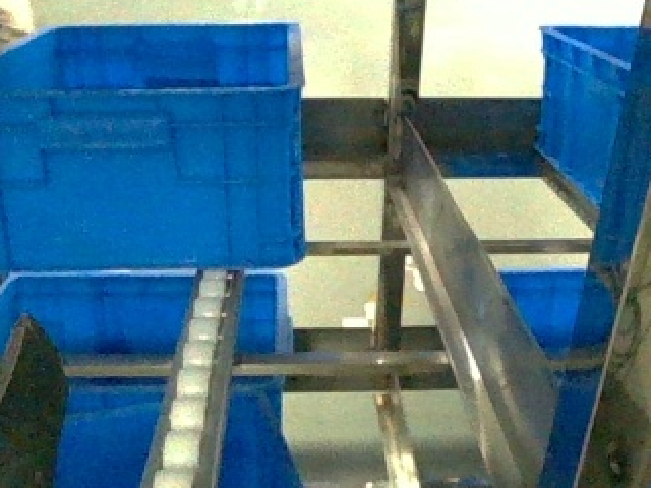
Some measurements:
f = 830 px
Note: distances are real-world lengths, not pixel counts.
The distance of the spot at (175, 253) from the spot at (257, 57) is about 0.41 m.
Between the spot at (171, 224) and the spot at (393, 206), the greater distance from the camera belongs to the spot at (393, 206).
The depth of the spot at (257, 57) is 1.04 m.
